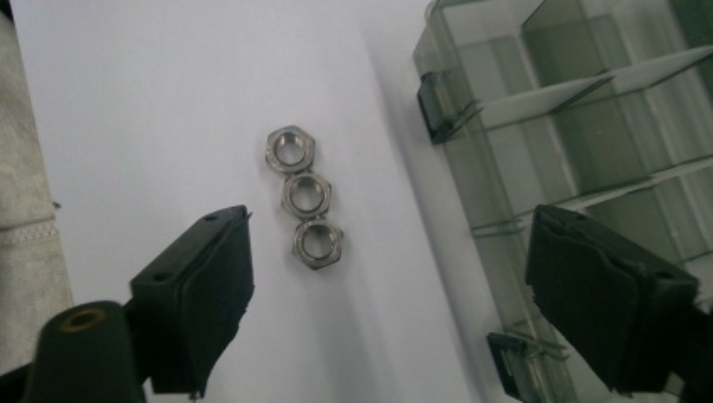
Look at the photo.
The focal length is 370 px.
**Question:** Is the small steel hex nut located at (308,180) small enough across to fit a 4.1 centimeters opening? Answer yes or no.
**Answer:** Yes.

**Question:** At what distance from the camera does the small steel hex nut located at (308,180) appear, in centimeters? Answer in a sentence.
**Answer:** The z-distance from the camera to the small steel hex nut located at (308,180) is 16.4 centimeters.

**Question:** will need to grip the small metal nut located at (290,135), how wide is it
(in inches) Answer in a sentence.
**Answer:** The small metal nut located at (290,135) has a width of 0.8 inches.

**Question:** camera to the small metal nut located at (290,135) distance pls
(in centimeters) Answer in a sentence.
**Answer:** The small metal nut located at (290,135) has a depth from the camera of 16.4 centimeters.

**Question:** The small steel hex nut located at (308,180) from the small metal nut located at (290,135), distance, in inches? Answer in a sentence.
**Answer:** Between the small steel hex nut located at (308,180) and the small metal nut located at (290,135), the distance is 0.9 inches.

